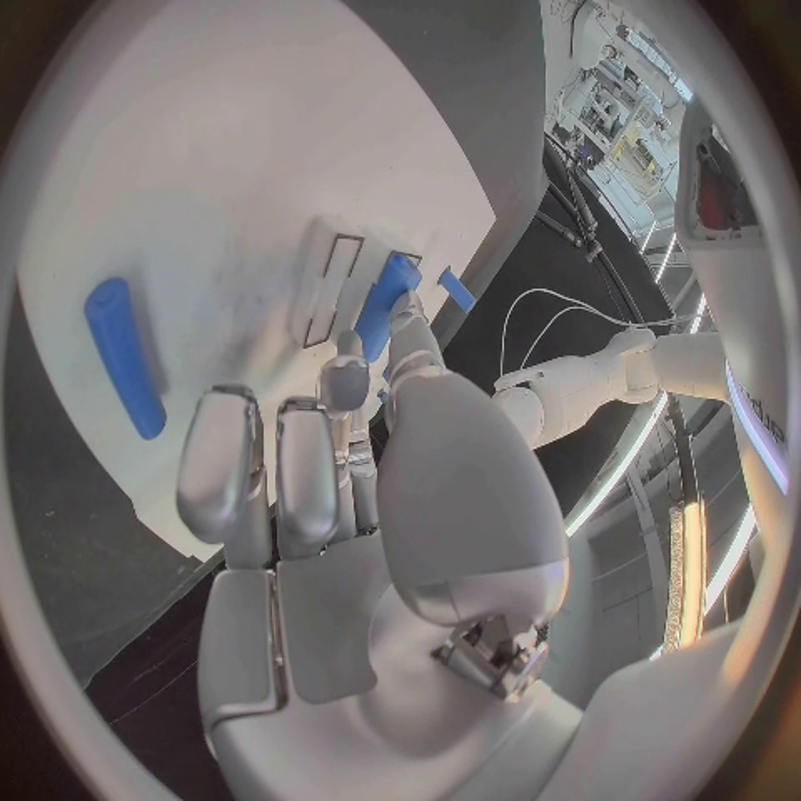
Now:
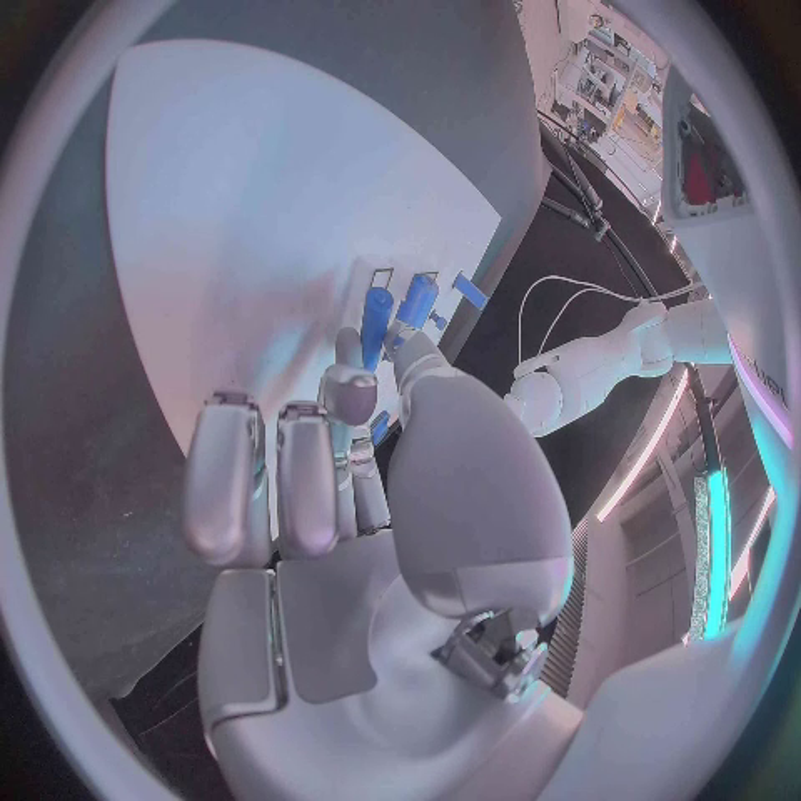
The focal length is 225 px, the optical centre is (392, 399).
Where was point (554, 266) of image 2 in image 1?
[543, 280]
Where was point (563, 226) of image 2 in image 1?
[554, 242]
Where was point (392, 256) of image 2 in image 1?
[366, 225]
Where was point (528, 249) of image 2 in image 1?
[518, 260]
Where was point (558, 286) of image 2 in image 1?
[546, 300]
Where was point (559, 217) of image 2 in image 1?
[552, 233]
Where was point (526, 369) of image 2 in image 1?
[508, 383]
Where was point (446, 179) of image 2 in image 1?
[441, 147]
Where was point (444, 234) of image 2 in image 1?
[433, 216]
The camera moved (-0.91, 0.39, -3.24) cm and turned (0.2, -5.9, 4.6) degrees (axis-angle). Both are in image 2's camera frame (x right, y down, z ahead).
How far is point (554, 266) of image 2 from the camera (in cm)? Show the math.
Match in image 1: (543, 280)
Lens distortion: too large to triangulate
Estimated depth ≈ 55.0 cm
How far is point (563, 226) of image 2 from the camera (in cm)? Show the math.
Match in image 1: (554, 242)
Lens distortion: too large to triangulate
Estimated depth ≈ 48.8 cm
